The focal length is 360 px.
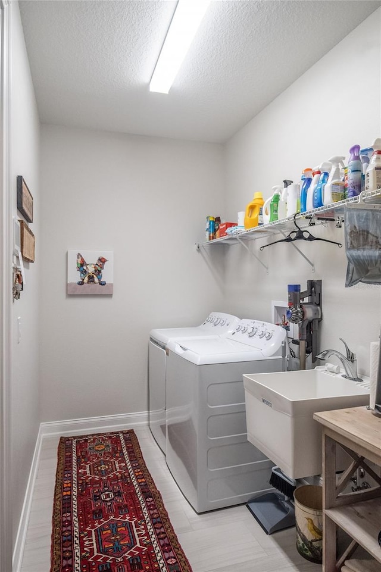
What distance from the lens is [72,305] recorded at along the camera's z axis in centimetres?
320

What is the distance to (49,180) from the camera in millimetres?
3137

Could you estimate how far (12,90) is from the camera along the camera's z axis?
1635mm

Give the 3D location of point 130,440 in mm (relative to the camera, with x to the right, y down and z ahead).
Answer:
(-499, 1287, 3027)

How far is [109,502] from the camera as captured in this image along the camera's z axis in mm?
2166

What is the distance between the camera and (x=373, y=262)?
5.13 ft

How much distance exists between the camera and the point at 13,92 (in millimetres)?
1689

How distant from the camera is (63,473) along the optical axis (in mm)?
2496

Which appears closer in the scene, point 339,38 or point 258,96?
point 339,38

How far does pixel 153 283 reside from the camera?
342cm

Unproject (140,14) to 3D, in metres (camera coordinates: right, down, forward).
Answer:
(-0.26, -1.41, 1.88)

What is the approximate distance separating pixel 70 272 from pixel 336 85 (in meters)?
2.41

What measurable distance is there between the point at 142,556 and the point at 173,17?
2.66 meters

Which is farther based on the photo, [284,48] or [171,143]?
[171,143]

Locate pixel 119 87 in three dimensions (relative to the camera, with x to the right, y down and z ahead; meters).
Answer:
(-0.50, -1.41, 2.57)

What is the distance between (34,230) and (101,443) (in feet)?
5.81

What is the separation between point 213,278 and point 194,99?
1.61 metres

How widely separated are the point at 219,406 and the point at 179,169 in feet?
7.58

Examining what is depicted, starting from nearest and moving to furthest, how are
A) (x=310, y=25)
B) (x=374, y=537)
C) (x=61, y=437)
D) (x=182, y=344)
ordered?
(x=374, y=537) → (x=310, y=25) → (x=182, y=344) → (x=61, y=437)

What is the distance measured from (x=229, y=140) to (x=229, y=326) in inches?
72.0

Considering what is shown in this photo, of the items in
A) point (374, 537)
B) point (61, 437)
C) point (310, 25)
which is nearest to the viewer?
point (374, 537)

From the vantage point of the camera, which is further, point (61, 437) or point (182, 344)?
point (61, 437)

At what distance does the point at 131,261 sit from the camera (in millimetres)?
3355
